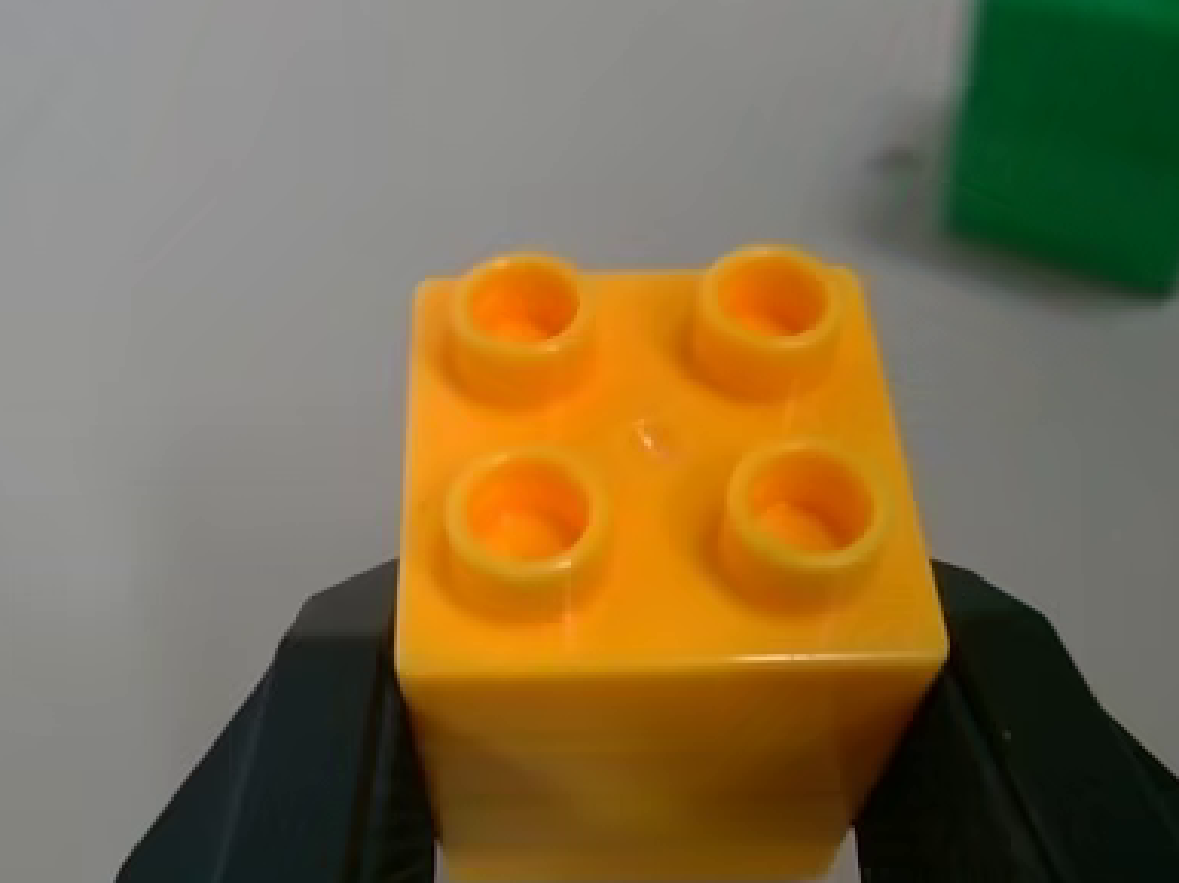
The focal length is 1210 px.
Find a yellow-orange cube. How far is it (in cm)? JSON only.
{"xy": [667, 633], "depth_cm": 7.2}
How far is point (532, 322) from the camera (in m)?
0.087
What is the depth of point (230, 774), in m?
0.070
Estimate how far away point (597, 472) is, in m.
0.079
